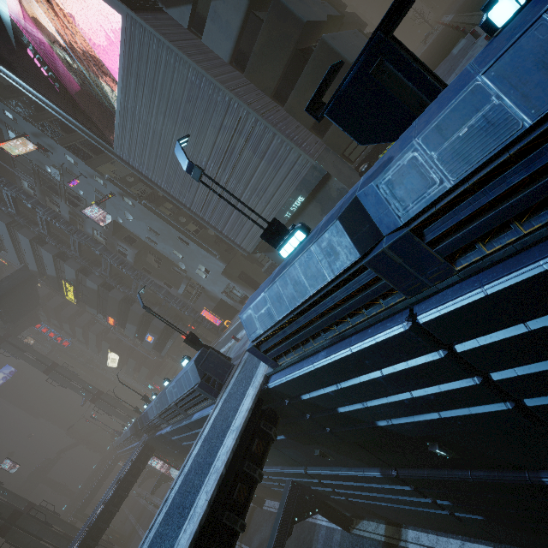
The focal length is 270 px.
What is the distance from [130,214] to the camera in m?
26.1

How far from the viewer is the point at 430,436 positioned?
7.79 meters

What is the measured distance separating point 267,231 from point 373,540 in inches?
732

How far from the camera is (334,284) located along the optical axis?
18.9ft

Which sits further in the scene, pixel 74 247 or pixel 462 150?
pixel 74 247

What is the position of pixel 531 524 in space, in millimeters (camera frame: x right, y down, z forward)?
(8033, 7820, 8555)

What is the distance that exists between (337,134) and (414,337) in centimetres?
1482

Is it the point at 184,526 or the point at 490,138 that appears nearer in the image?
the point at 490,138

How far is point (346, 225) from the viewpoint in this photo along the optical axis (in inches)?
211

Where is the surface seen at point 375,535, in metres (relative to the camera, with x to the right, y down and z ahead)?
(5.73, 14.78, 15.48)

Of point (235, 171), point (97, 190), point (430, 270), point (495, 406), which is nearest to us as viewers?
point (430, 270)

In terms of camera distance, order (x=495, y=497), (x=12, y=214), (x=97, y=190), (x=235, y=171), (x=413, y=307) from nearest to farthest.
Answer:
1. (x=413, y=307)
2. (x=495, y=497)
3. (x=235, y=171)
4. (x=97, y=190)
5. (x=12, y=214)

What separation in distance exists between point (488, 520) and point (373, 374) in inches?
331

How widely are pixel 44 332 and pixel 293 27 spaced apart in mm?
70673

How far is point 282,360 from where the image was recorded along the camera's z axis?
342 inches

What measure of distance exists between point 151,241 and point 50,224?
627 inches

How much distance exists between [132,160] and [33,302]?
39639mm

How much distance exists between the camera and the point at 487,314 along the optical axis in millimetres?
4355

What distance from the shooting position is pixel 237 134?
1569 cm

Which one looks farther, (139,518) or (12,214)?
(139,518)

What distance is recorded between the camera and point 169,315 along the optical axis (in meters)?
33.7

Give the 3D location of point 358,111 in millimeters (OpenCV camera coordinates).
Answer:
(1730, -3329, 5621)

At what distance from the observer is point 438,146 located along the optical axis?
391cm
